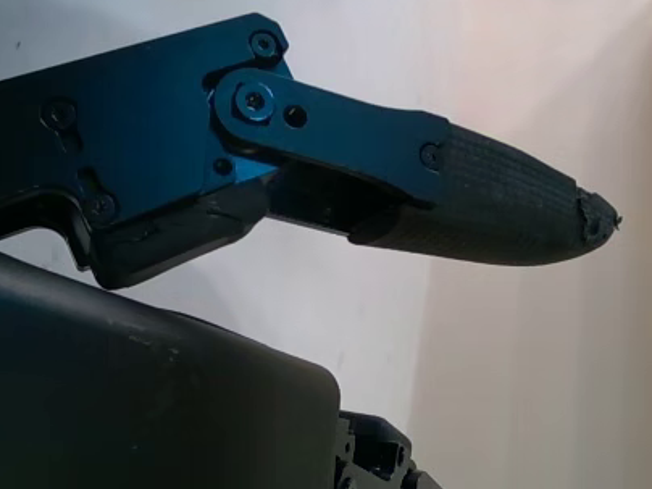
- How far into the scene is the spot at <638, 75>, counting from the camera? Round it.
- approx. 68 cm
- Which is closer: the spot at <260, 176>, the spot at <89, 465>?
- the spot at <89, 465>
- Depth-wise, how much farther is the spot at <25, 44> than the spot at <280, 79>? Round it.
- approx. 9 cm
